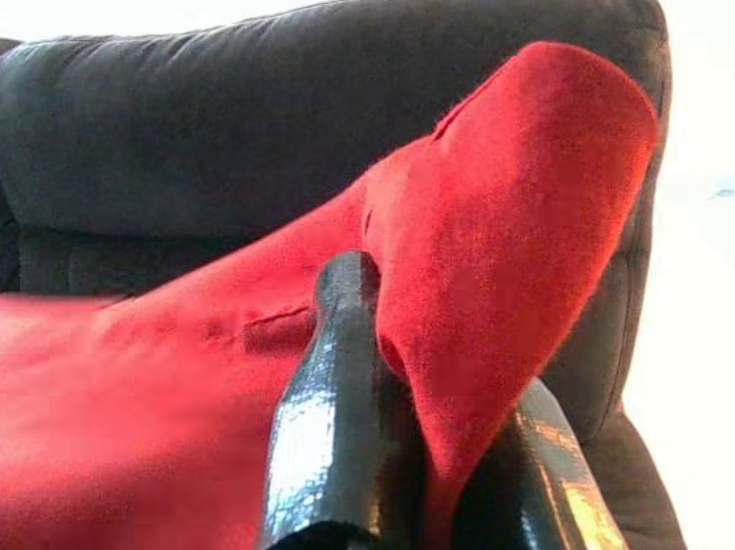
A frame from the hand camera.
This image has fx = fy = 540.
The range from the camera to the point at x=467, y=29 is 39 cm.
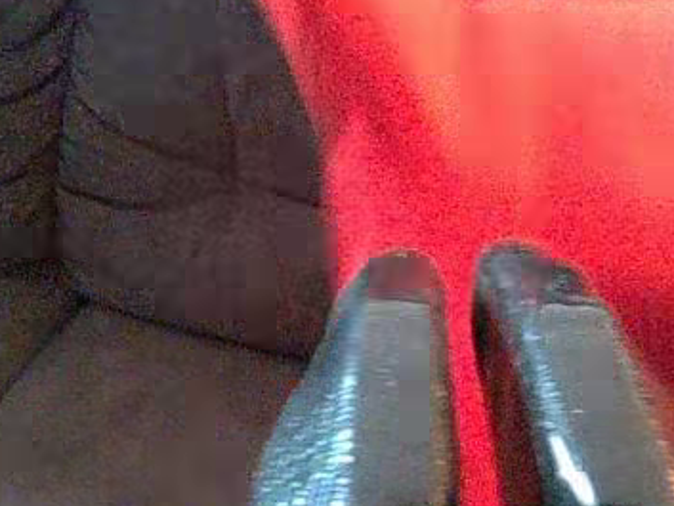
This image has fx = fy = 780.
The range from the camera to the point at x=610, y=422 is 6 cm.
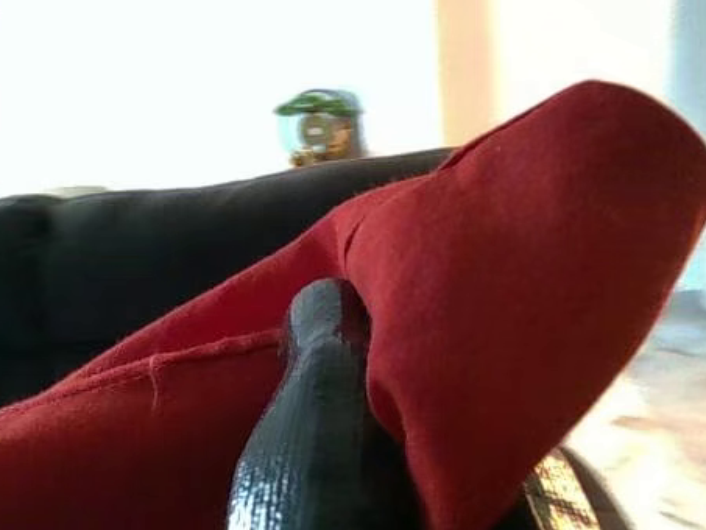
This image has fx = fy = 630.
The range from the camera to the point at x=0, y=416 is 9 cm.
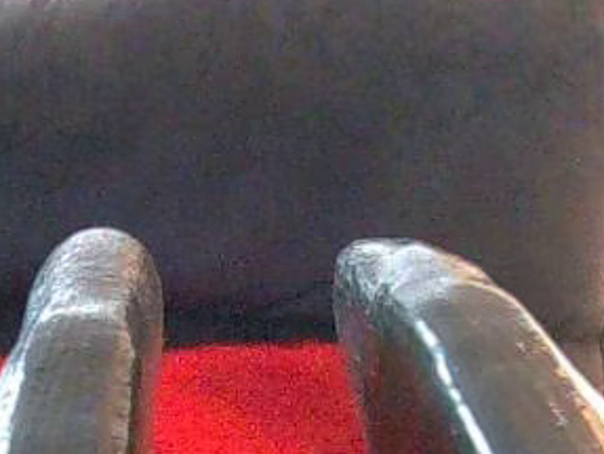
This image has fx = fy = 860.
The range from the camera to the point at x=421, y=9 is 42 cm.
